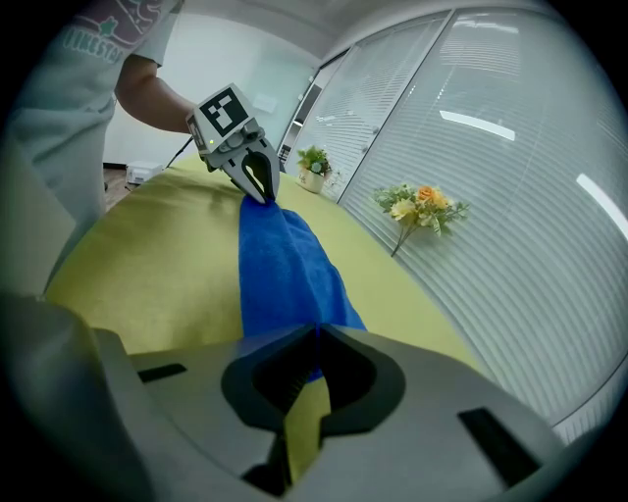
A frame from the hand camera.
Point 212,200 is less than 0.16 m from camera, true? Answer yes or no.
no
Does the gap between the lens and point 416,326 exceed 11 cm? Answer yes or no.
yes
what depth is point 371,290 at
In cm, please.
The camera is 22.3 cm from point 371,290.
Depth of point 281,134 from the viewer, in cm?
Close to 181.0 cm.
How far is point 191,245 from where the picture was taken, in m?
0.128 m.
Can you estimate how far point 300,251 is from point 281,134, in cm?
That's roughly 239.2 cm.
